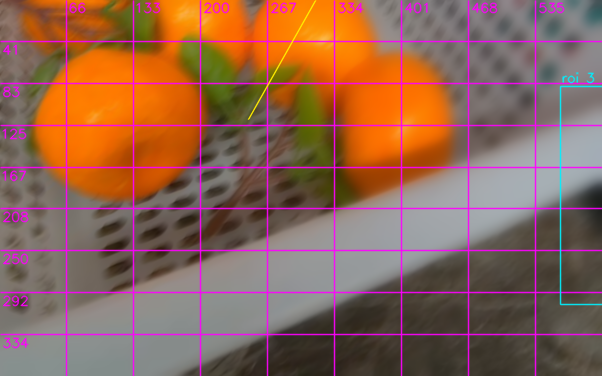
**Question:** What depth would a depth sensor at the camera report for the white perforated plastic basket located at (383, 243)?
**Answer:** approximately 9.6 cm

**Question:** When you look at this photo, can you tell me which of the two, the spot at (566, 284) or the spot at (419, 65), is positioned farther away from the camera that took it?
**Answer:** the spot at (566, 284)

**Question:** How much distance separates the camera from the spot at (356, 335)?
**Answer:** approximately 18.5 cm

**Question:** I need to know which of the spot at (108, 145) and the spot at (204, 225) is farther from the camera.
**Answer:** the spot at (204, 225)

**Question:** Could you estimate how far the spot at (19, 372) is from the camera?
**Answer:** approximately 8.1 cm

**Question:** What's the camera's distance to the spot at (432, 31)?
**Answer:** approximately 23.3 cm

